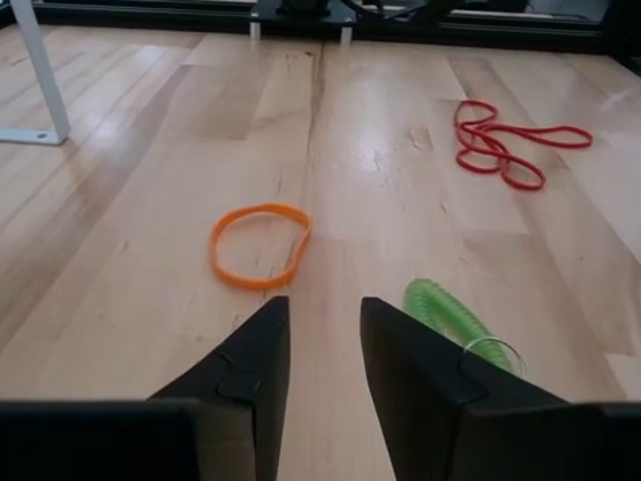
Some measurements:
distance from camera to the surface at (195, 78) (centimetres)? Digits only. 40.5
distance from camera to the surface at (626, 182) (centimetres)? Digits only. 30.6
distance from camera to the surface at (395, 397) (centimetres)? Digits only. 8.2
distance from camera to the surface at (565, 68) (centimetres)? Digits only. 48.3
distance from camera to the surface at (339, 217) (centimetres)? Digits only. 25.4
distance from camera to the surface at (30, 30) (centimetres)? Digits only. 24.8
